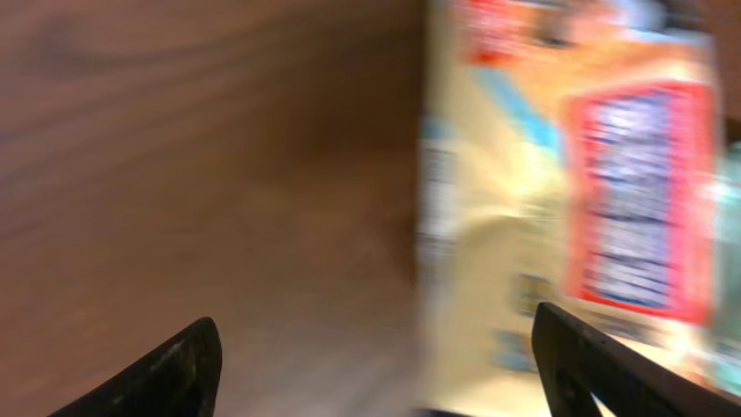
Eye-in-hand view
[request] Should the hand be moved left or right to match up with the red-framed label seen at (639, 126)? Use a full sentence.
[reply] Measured against the claw, the red-framed label seen at (639, 126) lies right.
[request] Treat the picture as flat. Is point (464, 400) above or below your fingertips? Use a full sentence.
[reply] In the picture, point (464, 400) is below the fingertips.
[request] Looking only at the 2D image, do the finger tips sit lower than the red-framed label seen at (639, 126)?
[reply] Yes.
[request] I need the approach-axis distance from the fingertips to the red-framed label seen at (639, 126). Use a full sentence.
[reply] Along the tool axis, the red-framed label seen at (639, 126) sits beyond the tool tip by 0.064 meters.
